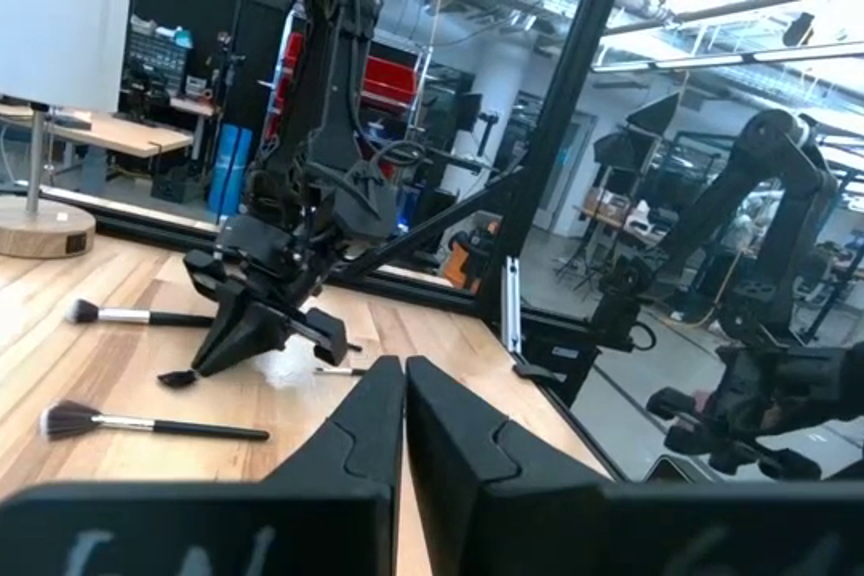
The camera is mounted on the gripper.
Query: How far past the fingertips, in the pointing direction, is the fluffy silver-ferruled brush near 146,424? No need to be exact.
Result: 21 cm.
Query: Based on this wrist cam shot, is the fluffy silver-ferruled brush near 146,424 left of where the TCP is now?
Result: yes
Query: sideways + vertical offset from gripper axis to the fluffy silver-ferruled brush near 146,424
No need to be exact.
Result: Left by 16 cm, then down by 16 cm.
